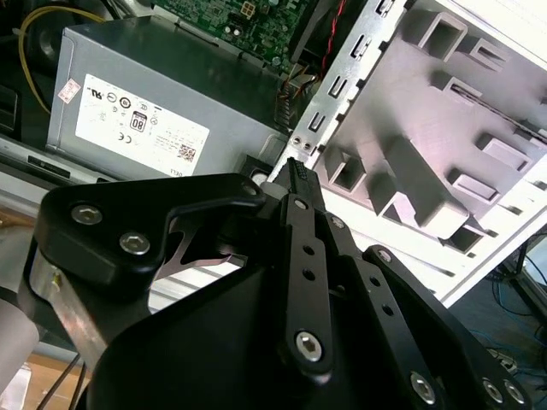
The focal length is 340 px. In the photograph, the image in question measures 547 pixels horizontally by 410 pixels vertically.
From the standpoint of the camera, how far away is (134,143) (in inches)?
8.53

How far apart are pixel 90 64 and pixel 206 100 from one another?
0.225 ft

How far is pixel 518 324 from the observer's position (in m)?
1.709

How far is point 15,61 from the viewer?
0.322 metres

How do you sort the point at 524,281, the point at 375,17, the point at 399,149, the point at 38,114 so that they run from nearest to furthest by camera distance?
1. the point at 375,17
2. the point at 38,114
3. the point at 399,149
4. the point at 524,281

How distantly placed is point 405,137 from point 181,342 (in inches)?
13.97

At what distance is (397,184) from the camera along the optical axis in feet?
1.217

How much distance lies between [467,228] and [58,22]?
0.471 m

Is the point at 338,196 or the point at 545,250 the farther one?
the point at 545,250

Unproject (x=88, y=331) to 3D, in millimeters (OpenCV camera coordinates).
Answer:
(-38, 27, 69)

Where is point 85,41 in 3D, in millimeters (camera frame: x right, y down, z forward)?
(-104, -89, 186)

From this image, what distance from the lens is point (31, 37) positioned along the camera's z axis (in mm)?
321

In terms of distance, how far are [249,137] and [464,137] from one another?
268 millimetres

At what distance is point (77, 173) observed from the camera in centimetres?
22.0

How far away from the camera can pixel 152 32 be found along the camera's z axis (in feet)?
0.846

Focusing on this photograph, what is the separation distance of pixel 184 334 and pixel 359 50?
0.158m

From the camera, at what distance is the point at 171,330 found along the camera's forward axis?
64 millimetres

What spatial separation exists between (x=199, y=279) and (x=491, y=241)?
1.291 ft

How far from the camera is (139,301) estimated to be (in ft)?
0.253

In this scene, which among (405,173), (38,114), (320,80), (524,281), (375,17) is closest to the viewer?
(375,17)

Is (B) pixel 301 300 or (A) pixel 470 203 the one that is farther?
(A) pixel 470 203

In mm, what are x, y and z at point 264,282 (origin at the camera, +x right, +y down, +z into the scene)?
(-2, 21, 89)

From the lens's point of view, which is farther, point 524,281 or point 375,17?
point 524,281
